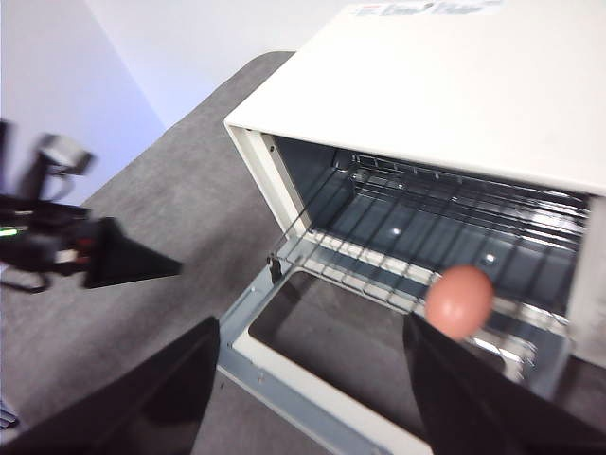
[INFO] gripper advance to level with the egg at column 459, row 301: 176 mm
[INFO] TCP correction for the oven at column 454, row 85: 100 mm to the right; 55 mm up
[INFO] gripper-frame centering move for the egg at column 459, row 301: 112 mm to the right; 98 mm down
